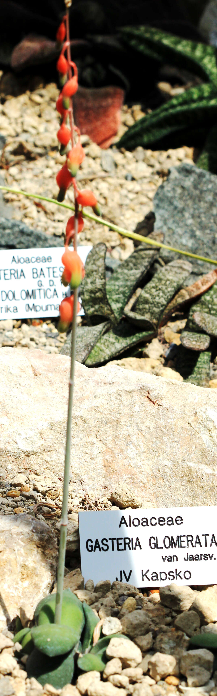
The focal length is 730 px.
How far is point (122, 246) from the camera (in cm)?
76.2
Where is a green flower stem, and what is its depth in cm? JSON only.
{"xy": [71, 386], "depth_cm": 35.1}
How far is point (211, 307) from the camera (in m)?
0.625
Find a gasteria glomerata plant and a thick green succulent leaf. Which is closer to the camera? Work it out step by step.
Gasteria glomerata plant: at (63, 609), depth ≈ 37.3 cm
Thick green succulent leaf: at (95, 287), depth ≈ 63.5 cm
Comparison: 37.3 < 63.5
Closer: gasteria glomerata plant
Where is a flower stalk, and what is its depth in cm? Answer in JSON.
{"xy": [67, 259], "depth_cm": 33.1}
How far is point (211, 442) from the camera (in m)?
0.486
